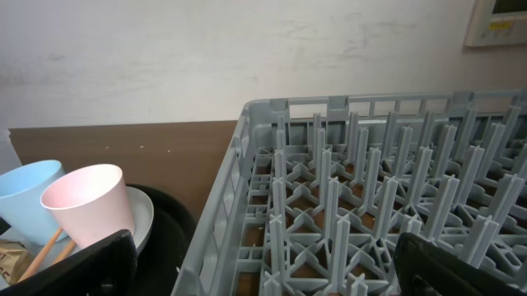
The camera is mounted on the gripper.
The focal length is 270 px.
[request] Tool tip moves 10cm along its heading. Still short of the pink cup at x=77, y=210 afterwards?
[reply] Yes
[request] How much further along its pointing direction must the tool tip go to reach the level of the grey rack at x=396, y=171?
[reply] 24.9cm along the approach axis.
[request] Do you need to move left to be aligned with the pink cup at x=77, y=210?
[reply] Yes
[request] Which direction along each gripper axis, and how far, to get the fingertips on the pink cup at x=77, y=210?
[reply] The fingertips will meet the pink cup at x=77, y=210 after a gripper-frame move of 17.1cm to the left, 8.5cm down and 12.6cm forward.
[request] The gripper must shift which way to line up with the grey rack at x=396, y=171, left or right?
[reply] For the grey rack at x=396, y=171, it's right.
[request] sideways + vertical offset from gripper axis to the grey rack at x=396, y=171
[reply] Move the gripper 18.4cm to the right and 11.1cm down.
